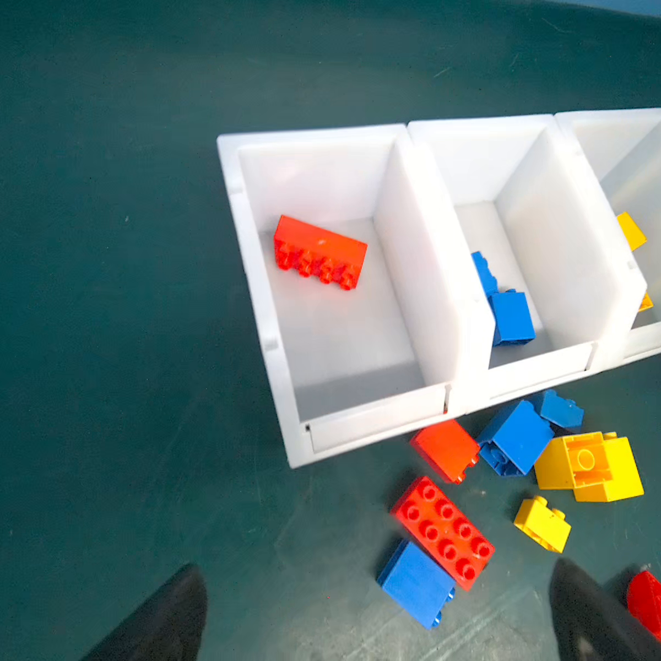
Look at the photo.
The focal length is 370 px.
For alignment with the long red lego seen at (653, 604), the direction of travel is right.
In this image, the yellow brick seen at (542, 521) sits on the gripper's right.
In the wrist camera view, aligning the jaws with the blue lego seen at (421, 586) takes a move of 3cm right and 13cm down.
Judging by eye, the yellow brick seen at (542, 521) is 26cm from the camera.
The image puts the long red lego seen at (653, 604) at a depth of 25cm.
